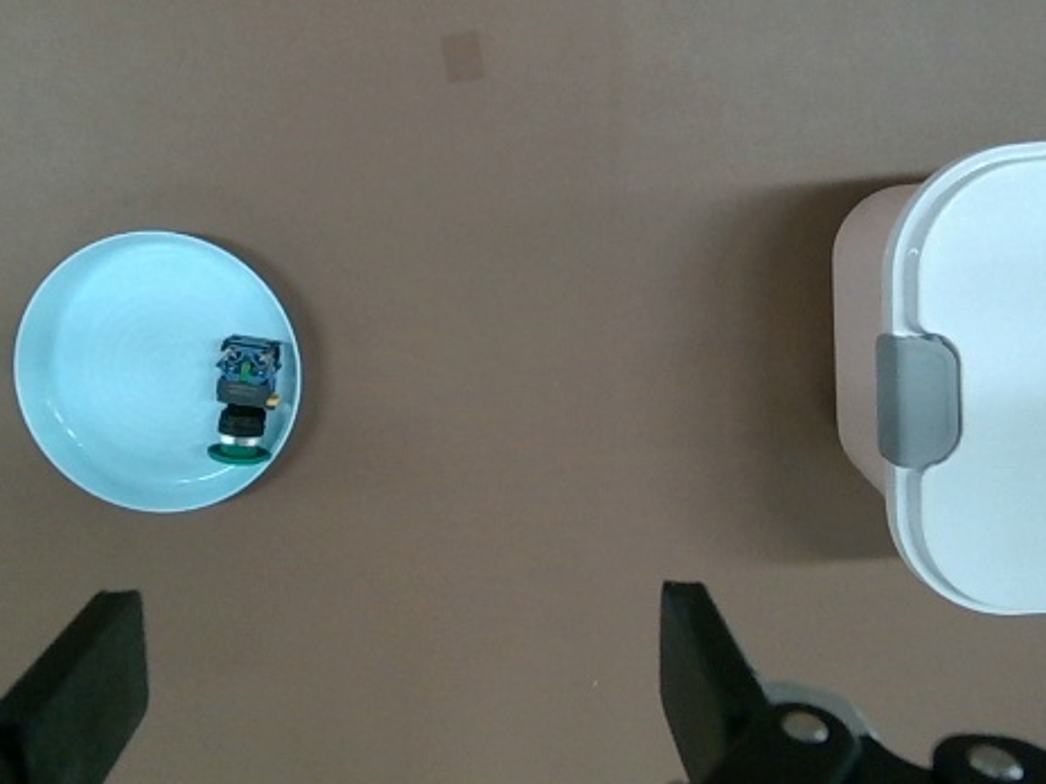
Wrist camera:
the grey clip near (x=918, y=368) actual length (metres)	0.063
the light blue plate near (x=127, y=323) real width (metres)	0.185
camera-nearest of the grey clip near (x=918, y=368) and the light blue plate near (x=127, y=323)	grey clip
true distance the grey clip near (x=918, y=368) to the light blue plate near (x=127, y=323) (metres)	0.465
